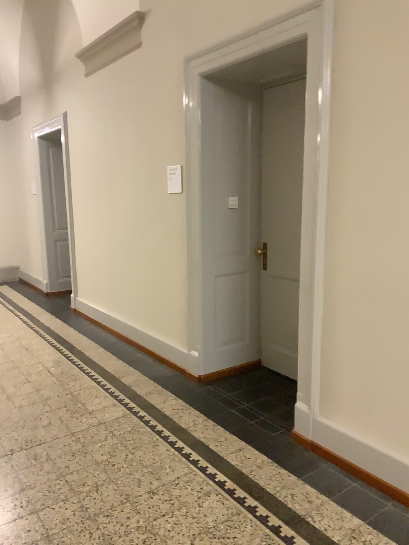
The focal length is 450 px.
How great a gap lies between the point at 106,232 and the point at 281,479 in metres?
3.29

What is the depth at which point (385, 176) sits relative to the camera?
2168mm

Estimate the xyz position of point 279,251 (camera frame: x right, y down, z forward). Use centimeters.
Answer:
(62, -12, 370)

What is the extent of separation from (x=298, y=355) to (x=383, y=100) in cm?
145

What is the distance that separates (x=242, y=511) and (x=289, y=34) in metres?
2.55

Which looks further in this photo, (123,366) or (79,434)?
(123,366)

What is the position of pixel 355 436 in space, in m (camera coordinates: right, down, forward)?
(0.82, 0.91, 2.44)

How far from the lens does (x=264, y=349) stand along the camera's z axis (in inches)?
153

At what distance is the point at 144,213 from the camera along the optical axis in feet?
13.8

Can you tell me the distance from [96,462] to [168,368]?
1.41 meters

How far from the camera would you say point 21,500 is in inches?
89.1

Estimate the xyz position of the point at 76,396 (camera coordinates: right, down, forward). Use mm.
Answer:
(-953, 973, 3406)

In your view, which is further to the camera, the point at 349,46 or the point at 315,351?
the point at 315,351

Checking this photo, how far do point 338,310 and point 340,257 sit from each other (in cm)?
30

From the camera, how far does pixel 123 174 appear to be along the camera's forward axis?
4.51m

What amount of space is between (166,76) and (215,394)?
101 inches

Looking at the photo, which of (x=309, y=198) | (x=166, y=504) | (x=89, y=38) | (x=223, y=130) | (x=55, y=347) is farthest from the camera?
(x=89, y=38)

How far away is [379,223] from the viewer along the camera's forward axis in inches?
87.7

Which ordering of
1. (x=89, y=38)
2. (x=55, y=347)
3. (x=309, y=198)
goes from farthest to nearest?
1. (x=89, y=38)
2. (x=55, y=347)
3. (x=309, y=198)

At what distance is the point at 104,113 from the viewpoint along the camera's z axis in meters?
4.75

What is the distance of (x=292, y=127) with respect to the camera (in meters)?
3.49

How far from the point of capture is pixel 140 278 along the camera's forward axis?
4387mm

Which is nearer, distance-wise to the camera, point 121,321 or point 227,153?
point 227,153
